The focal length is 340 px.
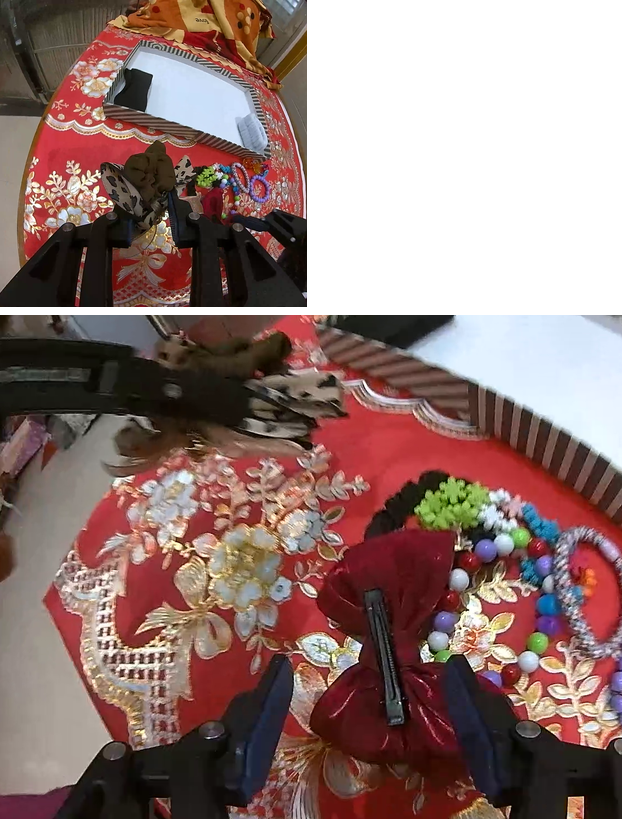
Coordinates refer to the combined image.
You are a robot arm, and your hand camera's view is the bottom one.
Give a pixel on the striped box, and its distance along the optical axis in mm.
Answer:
(554, 442), 127 mm

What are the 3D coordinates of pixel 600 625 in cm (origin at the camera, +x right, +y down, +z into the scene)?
(13.1, 2.7, 11.5)

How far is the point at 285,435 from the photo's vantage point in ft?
0.455

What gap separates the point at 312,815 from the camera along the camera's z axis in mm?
131

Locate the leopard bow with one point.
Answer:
(280, 402)

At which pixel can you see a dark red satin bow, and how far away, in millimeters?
(387, 626), 126 millimeters

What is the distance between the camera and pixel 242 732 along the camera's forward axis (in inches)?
3.05

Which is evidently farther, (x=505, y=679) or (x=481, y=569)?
(x=481, y=569)

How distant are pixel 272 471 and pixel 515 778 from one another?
207 millimetres

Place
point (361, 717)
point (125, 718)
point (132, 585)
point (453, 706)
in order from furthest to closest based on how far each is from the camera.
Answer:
point (132, 585) > point (125, 718) > point (361, 717) > point (453, 706)

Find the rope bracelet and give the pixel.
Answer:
[593, 589]

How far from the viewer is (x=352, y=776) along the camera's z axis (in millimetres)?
133

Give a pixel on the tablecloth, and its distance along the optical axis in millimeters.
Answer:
[180, 582], 211 millimeters

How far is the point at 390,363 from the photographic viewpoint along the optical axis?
7.47 inches

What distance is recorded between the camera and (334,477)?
0.197 meters

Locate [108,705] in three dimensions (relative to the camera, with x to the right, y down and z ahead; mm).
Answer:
(-146, 93, 197)

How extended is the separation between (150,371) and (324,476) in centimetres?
12.8

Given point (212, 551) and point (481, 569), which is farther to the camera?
point (212, 551)

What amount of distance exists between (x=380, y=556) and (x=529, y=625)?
0.075 m

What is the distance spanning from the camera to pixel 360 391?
0.222 meters

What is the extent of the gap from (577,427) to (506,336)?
114 mm

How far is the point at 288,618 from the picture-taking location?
0.569ft
